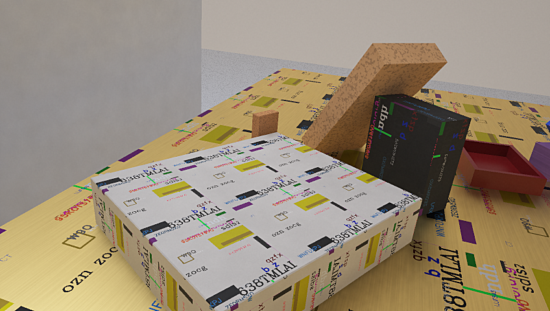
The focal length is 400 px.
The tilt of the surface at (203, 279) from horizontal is 0 deg.
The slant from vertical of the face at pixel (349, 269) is 0 deg.
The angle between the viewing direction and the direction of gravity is 66 deg.
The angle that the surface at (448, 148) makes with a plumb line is 0 deg.
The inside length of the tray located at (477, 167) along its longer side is 4 inches.
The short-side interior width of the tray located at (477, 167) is 3 inches.
